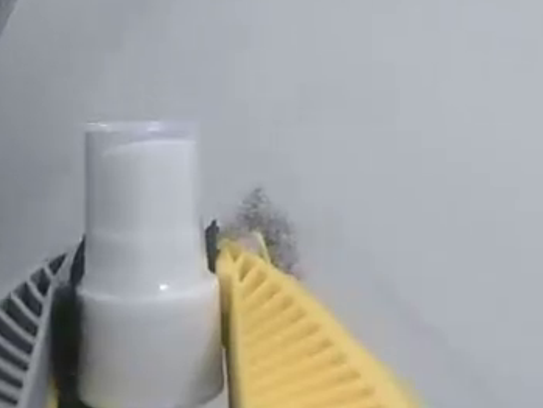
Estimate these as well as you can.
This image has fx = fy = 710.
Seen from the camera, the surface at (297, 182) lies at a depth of 75.9 centimeters.
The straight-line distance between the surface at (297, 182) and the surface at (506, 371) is 26.2 centimeters.
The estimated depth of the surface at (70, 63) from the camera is 98.7 centimeters.
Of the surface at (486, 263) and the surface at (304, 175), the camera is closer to the surface at (486, 263).
